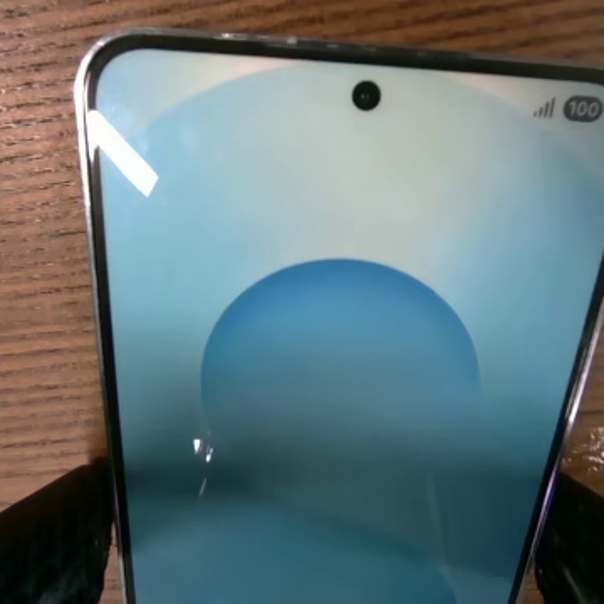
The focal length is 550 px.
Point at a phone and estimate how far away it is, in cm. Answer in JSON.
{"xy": [358, 198], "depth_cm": 7.0}
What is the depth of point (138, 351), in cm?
7.8
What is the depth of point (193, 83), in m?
0.066
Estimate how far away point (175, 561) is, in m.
0.092
